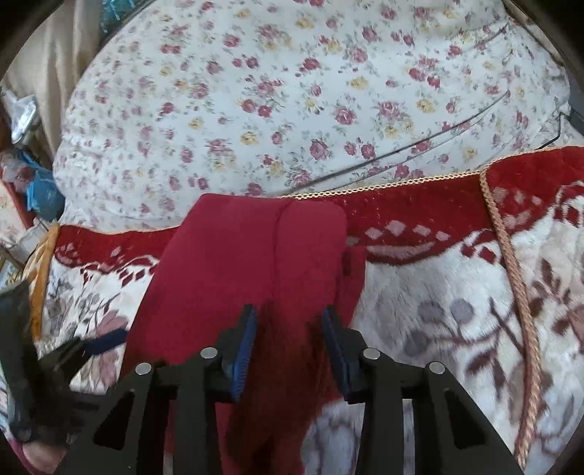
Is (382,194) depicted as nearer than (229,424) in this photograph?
No

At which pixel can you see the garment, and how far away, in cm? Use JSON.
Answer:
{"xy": [248, 255], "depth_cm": 15.9}

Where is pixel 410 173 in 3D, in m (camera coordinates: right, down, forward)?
(0.174, -0.111, 0.271)

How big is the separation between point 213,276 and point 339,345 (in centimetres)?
10.8

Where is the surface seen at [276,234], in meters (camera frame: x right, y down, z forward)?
(-0.009, -0.013, 0.168)

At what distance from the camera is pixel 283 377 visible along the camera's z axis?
0.111m

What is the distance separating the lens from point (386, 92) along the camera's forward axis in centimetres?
23.1

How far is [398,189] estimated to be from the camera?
27.5cm

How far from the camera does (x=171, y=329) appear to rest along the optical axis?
14.6 cm

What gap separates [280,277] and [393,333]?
0.103 meters

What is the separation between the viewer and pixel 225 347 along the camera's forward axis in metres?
0.080

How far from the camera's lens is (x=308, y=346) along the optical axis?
11.9cm

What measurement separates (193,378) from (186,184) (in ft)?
1.210

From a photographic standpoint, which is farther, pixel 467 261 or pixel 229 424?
pixel 467 261

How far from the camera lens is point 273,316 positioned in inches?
5.19

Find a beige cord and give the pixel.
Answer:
(518,277)

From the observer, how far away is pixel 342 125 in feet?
0.863

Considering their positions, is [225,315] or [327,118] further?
[327,118]

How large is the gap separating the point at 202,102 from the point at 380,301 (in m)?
0.385
